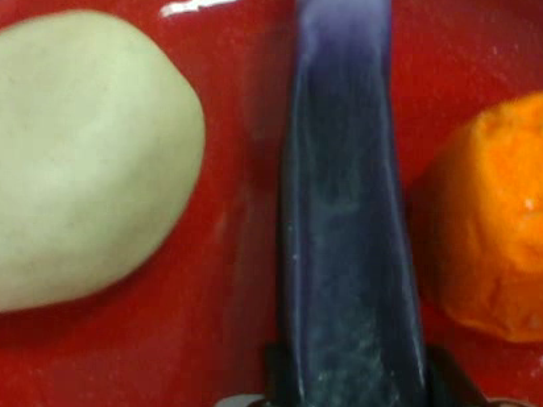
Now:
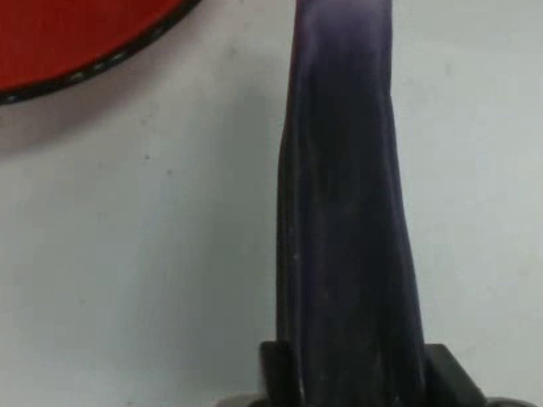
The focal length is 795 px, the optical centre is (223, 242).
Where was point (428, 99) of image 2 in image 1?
out of view
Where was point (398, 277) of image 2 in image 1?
moved
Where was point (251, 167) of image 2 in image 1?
out of view
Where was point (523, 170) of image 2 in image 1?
out of view
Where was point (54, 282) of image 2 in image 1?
out of view
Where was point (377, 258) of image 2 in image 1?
moved
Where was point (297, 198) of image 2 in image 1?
moved
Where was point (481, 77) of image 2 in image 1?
out of view
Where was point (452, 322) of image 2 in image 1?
out of view
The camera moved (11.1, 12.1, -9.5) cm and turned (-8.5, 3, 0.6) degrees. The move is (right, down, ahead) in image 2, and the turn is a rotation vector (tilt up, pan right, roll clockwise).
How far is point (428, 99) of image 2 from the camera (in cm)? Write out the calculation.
Match in image 1: out of view, so can't triangulate
Estimated depth ≈ 30.8 cm
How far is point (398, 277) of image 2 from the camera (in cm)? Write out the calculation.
Match in image 1: it moved, so can't triangulate
Estimated depth ≈ 17.6 cm
